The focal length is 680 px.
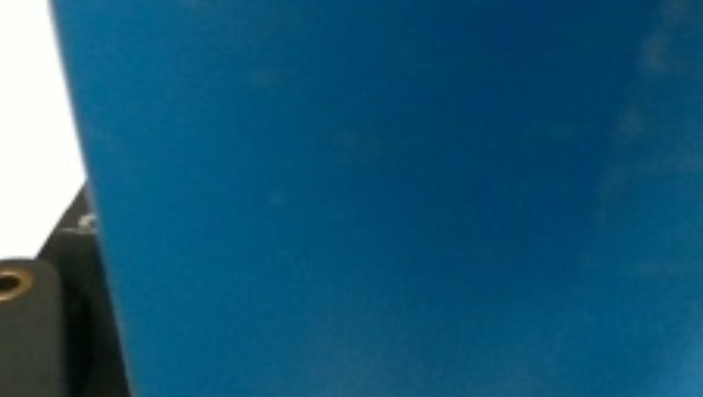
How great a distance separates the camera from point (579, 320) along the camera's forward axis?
0.058 meters

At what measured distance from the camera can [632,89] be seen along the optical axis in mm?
45

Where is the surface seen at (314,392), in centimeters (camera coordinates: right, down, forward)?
(-0.4, 1.7, 6.4)

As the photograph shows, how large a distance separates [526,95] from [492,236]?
0.038 feet

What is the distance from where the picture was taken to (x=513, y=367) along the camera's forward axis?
0.199 ft

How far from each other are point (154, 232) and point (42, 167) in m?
0.253

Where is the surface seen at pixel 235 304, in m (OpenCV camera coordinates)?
(-0.010, 0.009, 0.058)

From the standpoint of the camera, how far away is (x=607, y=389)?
0.063 metres

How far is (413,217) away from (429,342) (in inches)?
0.52

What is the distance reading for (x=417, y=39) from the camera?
43 millimetres

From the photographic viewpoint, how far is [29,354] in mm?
69

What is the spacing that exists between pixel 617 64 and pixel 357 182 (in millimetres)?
19

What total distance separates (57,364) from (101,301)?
1.4 cm

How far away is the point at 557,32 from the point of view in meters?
0.043

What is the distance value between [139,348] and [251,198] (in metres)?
0.022

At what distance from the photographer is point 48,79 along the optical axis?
1.034 feet

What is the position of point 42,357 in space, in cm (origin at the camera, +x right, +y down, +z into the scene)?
(-3.2, 1.6, 6.9)

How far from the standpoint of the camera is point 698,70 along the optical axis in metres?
0.045
